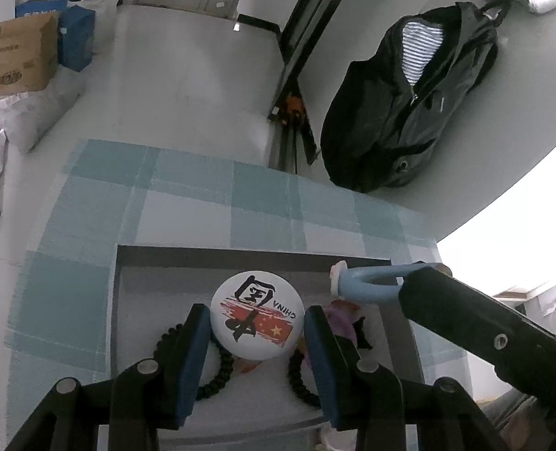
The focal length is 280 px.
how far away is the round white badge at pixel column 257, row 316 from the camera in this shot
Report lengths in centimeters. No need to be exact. 11 centimeters.
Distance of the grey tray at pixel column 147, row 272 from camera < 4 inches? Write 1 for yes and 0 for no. 0
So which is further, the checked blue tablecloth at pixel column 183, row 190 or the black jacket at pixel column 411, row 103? The black jacket.
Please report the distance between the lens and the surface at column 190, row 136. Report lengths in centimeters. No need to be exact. 87 centimeters.
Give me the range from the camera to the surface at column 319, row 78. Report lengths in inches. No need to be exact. 40 inches.
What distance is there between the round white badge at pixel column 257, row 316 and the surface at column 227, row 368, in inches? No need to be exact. 3 inches.
